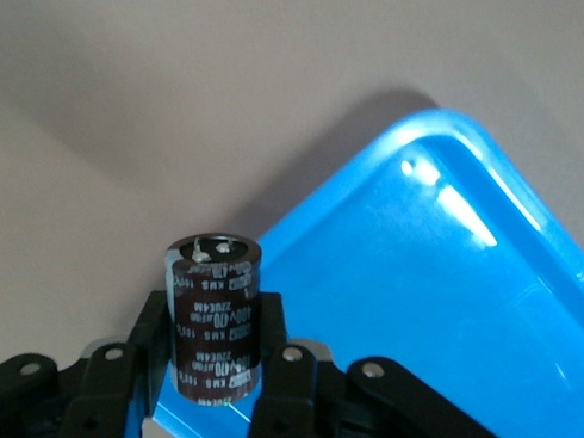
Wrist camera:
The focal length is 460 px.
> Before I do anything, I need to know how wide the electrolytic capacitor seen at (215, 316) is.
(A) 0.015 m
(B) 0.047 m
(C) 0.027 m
(C)
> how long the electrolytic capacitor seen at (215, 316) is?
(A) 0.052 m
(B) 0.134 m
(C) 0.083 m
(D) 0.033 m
(A)
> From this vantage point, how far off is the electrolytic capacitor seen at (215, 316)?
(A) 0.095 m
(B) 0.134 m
(B)
